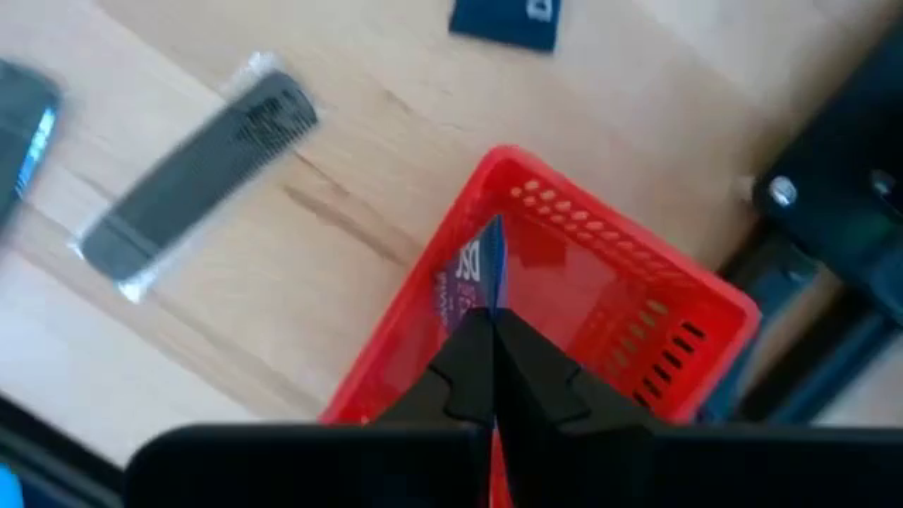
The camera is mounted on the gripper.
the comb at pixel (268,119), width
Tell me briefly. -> Probably around 2.9 centimeters.
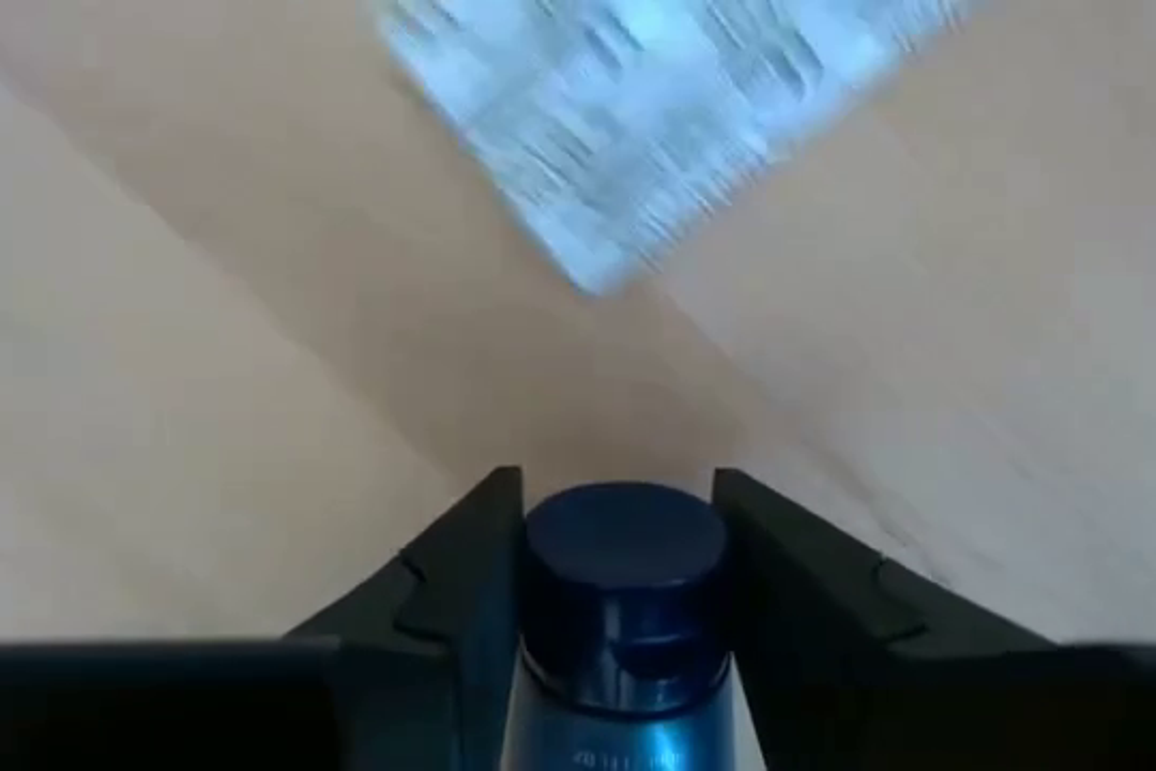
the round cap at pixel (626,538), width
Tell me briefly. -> Probably around 2.5 centimeters.
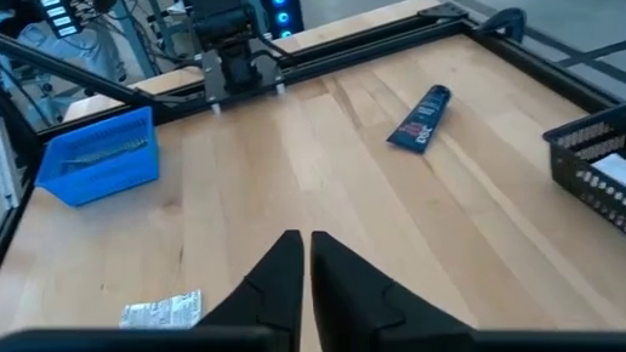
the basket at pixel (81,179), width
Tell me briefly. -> Probably around 15.8 centimeters.
